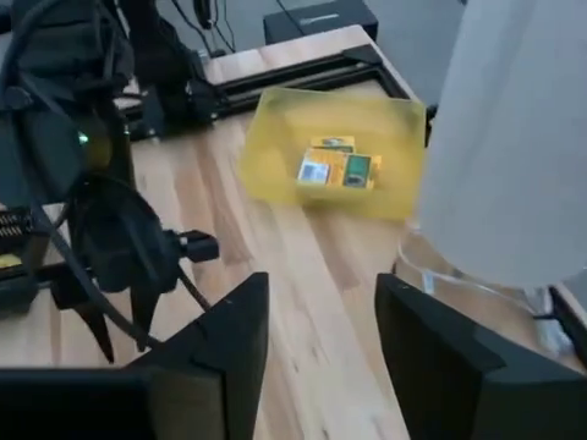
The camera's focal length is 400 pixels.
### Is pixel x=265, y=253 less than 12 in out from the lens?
no

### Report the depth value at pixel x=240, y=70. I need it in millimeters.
roughly 772 mm

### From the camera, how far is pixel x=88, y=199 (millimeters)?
roughly 286 mm

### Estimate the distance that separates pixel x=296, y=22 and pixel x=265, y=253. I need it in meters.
roughly 1.75 m

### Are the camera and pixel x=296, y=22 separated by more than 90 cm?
yes

